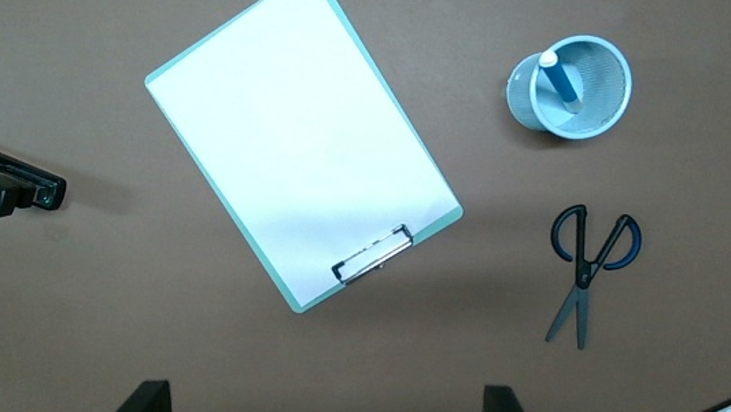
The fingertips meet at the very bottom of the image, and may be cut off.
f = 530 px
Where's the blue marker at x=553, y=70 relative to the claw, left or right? Right!
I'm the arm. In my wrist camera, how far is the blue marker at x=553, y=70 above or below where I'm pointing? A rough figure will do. Around 141 mm up, I think.
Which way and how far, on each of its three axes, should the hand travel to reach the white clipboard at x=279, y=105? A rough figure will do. 79 mm to the left, 118 mm up and 424 mm forward, gripper frame.
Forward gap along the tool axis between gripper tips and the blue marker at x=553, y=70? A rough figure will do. 317 mm.
